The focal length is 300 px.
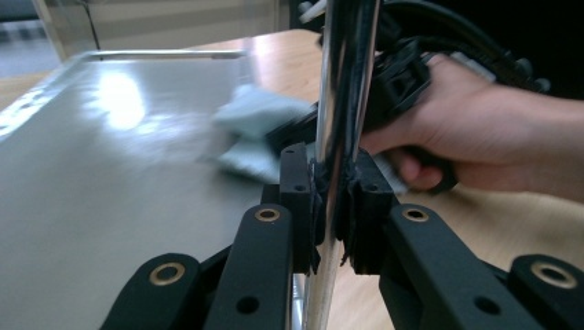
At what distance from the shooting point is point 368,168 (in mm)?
91

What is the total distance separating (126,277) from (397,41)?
0.220 meters

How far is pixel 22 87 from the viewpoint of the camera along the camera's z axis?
38.0 cm

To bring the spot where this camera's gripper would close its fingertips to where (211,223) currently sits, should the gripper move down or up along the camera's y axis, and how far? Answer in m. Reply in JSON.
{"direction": "down", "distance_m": 0.033}

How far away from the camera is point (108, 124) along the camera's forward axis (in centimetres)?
31.1

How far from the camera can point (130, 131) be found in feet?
0.991

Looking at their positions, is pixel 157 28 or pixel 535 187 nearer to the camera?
pixel 535 187

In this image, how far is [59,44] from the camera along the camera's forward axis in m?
1.308

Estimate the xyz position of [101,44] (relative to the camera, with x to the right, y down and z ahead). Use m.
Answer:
(-0.862, -0.547, 1.342)

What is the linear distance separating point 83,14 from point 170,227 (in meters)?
1.477

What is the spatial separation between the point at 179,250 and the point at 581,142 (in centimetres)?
24.4

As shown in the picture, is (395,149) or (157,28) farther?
(157,28)

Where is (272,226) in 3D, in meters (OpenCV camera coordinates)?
(-0.005, 0.014, 0.070)

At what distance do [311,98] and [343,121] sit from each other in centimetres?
31.5

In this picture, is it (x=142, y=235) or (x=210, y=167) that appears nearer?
(x=142, y=235)

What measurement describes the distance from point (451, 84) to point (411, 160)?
0.183 feet

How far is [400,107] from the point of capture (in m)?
0.180

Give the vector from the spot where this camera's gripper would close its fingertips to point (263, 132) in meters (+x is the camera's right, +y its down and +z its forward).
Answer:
(-0.034, -0.036, 0.152)

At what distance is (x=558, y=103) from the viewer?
0.174 m

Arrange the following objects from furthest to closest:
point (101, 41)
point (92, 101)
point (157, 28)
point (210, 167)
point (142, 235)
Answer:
point (157, 28), point (101, 41), point (92, 101), point (210, 167), point (142, 235)

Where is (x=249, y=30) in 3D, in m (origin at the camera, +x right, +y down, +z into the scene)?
(-0.260, -0.838, 1.857)

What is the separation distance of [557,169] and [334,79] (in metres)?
0.187

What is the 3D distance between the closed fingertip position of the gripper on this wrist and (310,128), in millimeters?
117

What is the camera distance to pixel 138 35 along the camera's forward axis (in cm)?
143.9

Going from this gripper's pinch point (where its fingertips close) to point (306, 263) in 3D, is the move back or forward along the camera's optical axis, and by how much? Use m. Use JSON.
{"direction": "back", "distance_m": 0.030}

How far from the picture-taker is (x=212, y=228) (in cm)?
20.6

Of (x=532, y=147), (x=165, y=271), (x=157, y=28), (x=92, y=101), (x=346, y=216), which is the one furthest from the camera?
(x=157, y=28)
